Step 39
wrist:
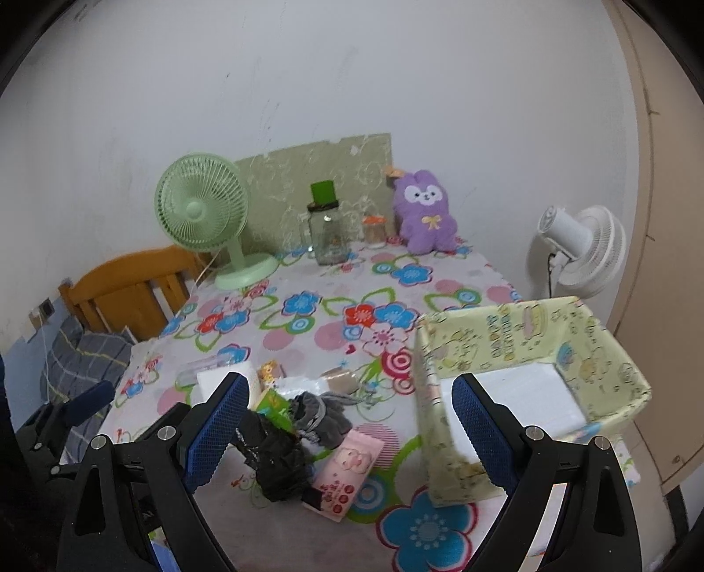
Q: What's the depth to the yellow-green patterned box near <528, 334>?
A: about 24.2 centimeters
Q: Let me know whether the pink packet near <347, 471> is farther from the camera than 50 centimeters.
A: no
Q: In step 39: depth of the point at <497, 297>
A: about 41.0 centimeters
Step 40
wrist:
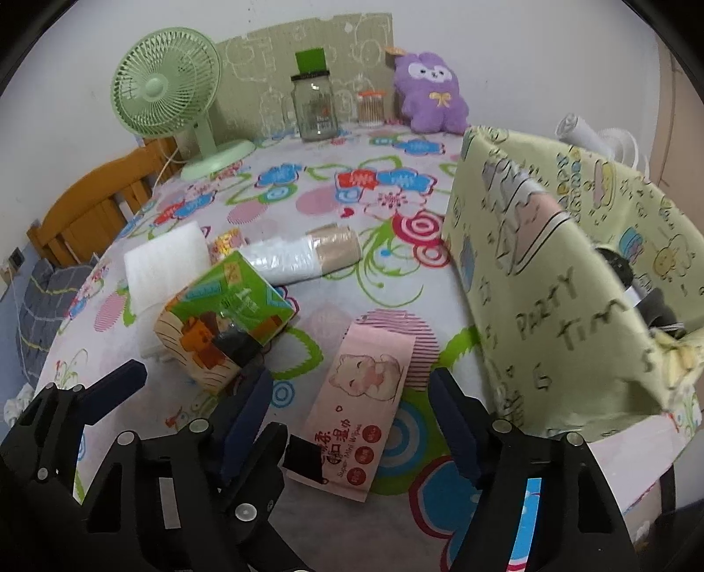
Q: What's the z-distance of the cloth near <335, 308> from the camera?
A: about 17.5 centimeters
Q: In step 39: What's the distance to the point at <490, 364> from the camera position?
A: about 26.2 centimeters
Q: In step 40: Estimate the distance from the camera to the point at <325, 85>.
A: about 36.3 centimeters
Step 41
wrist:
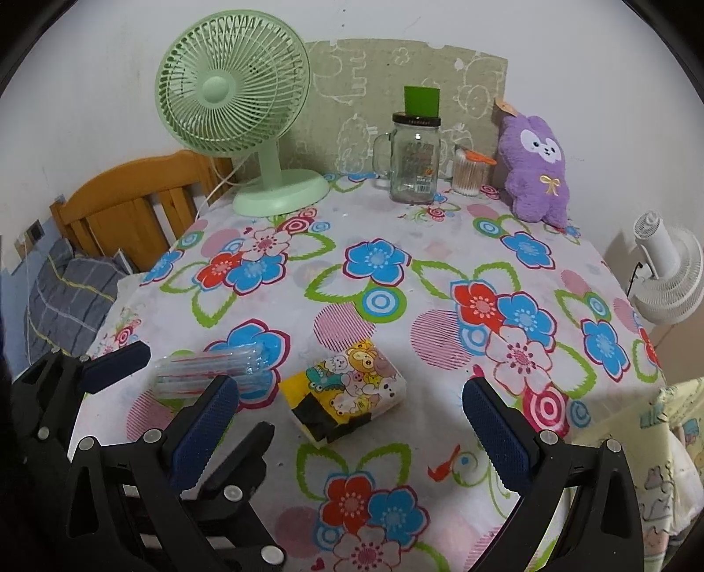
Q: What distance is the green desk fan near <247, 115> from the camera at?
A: about 25.0 centimeters
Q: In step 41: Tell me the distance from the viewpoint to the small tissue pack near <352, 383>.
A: about 17.2 centimeters
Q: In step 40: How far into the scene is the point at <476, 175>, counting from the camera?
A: about 11.5 centimeters
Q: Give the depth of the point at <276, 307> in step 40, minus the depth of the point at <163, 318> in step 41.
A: -9.6 centimeters
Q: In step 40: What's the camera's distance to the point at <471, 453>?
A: about 6.5 centimeters
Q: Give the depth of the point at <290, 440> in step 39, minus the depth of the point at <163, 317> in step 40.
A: 8.9 centimeters
